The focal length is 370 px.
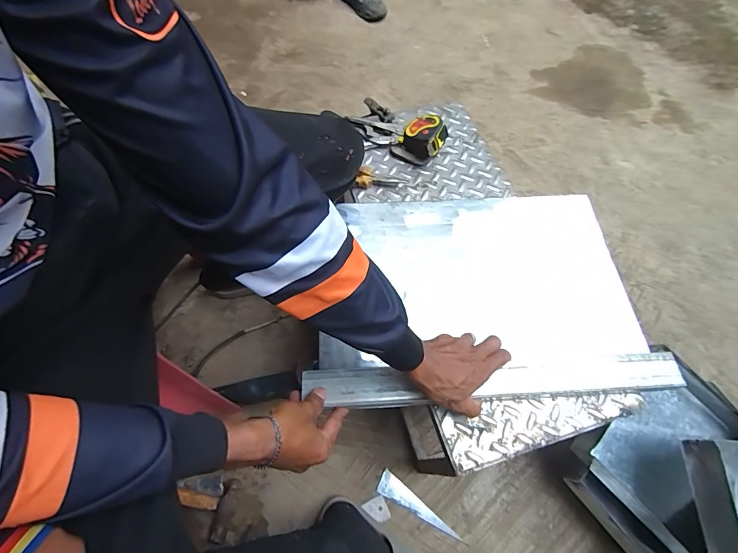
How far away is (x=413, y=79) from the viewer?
1.325m

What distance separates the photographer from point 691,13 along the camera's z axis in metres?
1.611

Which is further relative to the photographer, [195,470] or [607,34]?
[607,34]

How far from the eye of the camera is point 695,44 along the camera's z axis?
1.490 meters

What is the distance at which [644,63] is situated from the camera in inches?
56.32

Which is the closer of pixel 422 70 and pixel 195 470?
pixel 195 470

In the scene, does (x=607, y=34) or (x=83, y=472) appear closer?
(x=83, y=472)

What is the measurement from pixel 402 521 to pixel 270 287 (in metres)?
0.622

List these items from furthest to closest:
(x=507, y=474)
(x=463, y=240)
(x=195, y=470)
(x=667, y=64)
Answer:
1. (x=667, y=64)
2. (x=507, y=474)
3. (x=463, y=240)
4. (x=195, y=470)

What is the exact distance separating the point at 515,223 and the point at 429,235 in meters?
0.156

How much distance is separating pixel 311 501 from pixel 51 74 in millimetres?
750

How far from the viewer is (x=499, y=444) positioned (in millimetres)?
496

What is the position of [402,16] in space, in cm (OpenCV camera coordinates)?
(13.5, -104.4, 148.1)

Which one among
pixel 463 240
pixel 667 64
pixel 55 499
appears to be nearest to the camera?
pixel 55 499

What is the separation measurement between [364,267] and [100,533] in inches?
11.84

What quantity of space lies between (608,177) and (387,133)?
81.6cm

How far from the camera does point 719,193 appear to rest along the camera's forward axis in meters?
1.125

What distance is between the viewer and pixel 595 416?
518 millimetres

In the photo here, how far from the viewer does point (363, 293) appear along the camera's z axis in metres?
0.349

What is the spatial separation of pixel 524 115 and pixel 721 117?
72.9cm

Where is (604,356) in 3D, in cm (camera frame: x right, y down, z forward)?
(34.0, 11.6, 53.4)

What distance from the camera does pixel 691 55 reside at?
1458 millimetres

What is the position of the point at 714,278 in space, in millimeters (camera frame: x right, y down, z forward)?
(925, 6, 988)
